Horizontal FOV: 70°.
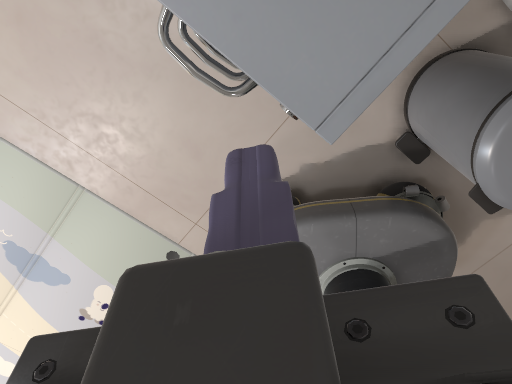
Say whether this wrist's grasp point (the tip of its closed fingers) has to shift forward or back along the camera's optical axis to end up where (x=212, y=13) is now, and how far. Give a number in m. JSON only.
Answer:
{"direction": "forward", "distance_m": 0.132}

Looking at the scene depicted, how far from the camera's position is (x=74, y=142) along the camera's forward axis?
995mm

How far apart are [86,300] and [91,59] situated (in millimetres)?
799

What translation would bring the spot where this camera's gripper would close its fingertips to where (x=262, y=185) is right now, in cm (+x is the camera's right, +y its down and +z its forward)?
(0.2, 0.6, -3.4)

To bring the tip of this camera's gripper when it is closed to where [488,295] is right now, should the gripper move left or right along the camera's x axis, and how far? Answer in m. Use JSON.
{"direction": "right", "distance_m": 0.042}

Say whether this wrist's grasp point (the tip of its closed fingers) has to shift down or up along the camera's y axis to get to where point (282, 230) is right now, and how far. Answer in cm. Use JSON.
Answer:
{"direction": "down", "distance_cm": 1.9}

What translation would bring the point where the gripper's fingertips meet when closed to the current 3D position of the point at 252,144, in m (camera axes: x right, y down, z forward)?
(-0.009, -0.122, 0.833)

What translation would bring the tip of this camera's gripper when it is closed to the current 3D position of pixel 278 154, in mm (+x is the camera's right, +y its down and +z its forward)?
(62, -96, 845)

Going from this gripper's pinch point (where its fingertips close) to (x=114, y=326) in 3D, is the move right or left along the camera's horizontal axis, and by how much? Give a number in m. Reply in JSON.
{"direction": "left", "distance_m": 0.019}

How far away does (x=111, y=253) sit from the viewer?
1.155 m

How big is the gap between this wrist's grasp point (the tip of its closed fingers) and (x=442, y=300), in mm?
101

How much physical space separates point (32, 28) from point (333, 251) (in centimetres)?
88.4

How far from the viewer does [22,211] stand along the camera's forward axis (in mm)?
1089

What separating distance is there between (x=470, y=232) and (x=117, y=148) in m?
1.069

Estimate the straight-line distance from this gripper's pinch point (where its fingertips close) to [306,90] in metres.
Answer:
0.183

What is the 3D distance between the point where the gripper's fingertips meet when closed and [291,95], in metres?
0.181

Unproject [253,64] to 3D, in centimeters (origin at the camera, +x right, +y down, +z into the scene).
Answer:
(-0.2, -10.8, 30.7)

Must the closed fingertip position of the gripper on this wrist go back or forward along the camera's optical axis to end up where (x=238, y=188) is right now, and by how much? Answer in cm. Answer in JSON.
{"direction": "back", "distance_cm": 3.3}

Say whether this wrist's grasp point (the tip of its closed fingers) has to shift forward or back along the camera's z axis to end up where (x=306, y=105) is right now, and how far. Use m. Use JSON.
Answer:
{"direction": "forward", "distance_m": 0.164}

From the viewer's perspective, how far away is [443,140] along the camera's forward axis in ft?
2.441
